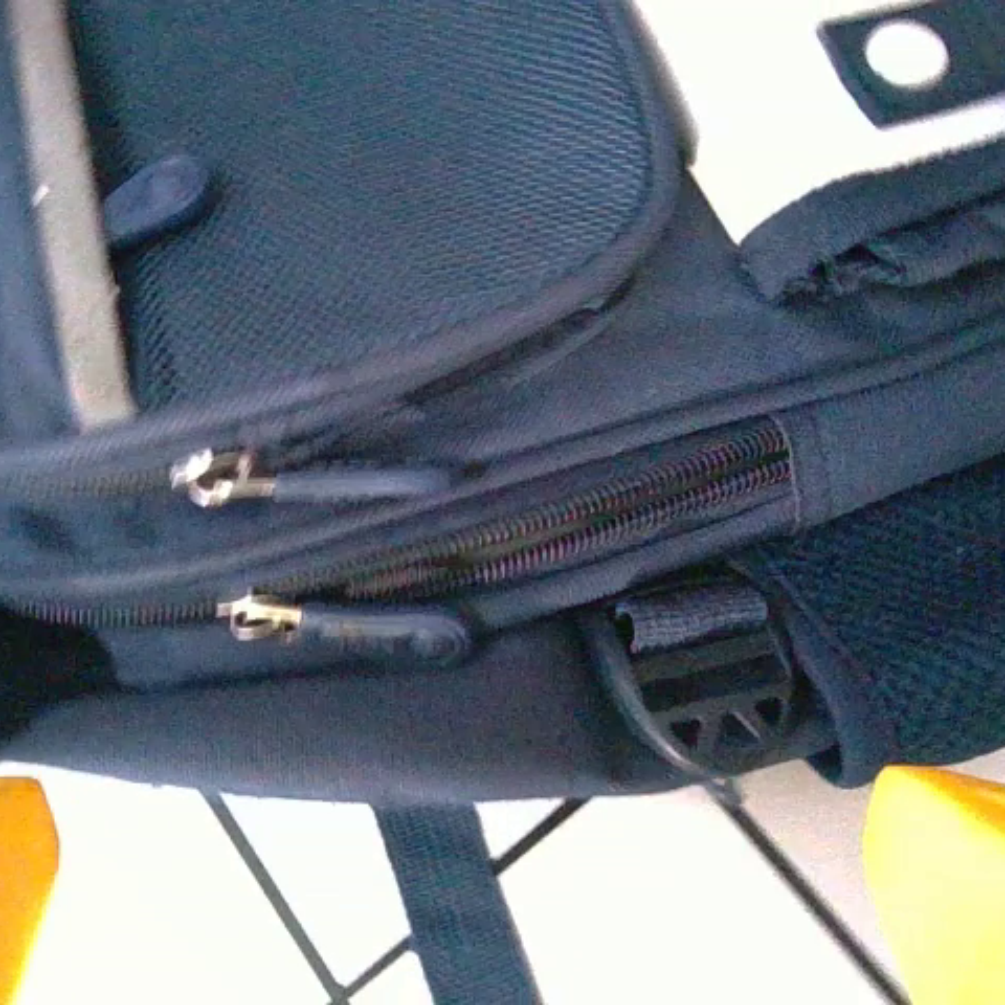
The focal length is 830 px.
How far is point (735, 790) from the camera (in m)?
0.193
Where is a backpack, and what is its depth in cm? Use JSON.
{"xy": [377, 252], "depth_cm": 14.3}
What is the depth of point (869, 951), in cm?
18.3
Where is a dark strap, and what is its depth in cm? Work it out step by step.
Location: (451, 901)
Edge pixels: (409, 923), (502, 891)
Apparent span = √((502 - 409)² + (923 - 891)²) = 98 px
True span ≈ 2.3 cm
Distance = focal length × true span / apparent span = 830 × 2.3 / 98 = 19.5 cm
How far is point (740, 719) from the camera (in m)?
0.152
